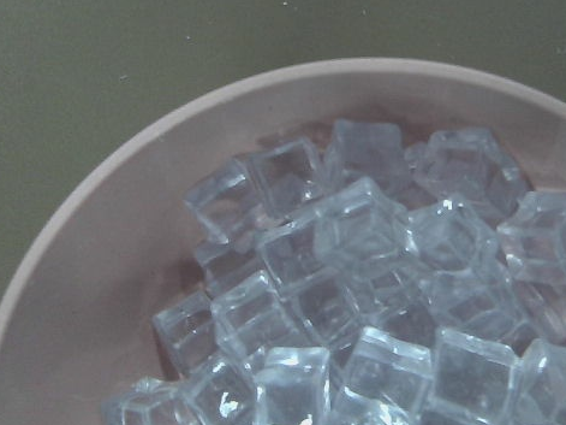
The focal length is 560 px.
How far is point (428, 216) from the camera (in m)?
0.170
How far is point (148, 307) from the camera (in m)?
0.194
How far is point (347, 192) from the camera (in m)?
0.171
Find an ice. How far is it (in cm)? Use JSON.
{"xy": [555, 235], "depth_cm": 16.9}
